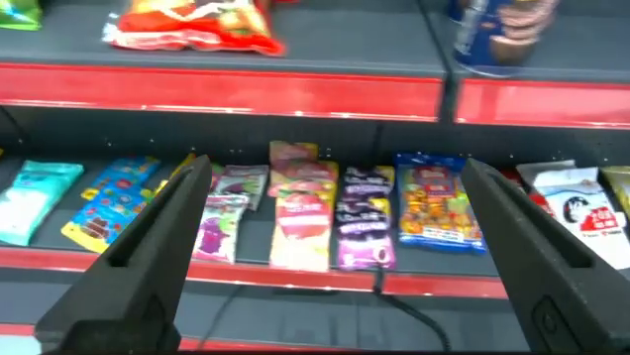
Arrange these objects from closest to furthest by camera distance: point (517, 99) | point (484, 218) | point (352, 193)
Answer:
point (484, 218) → point (517, 99) → point (352, 193)

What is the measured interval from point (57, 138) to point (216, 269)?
0.54 meters

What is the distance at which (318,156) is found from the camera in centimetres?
79.8

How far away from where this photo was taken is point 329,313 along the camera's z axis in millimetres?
943

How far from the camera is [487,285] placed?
2.017 feet

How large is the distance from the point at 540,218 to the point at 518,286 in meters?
0.02

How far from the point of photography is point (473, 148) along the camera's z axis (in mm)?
768

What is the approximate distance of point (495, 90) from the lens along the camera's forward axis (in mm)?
300

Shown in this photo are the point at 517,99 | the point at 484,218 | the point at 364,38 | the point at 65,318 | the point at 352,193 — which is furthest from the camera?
the point at 352,193

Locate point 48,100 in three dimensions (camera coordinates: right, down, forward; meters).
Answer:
(-0.272, -0.078, 0.337)

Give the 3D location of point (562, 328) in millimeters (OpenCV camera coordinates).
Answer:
(58, 36, 77)

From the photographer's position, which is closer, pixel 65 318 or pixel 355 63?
pixel 65 318

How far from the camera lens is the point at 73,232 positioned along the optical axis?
25.96 inches

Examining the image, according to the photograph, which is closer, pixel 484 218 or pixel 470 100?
pixel 484 218

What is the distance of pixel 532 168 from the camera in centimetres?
75.1

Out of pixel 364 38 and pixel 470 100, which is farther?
pixel 364 38

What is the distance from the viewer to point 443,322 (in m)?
0.94

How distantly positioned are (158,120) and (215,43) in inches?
19.58

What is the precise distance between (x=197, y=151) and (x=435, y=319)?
0.80 meters

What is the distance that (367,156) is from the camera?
79.5 cm

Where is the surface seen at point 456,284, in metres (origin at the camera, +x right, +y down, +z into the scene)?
(0.267, 0.202, 0.622)

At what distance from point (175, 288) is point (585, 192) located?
2.780ft

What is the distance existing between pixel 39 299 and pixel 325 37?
3.645 ft
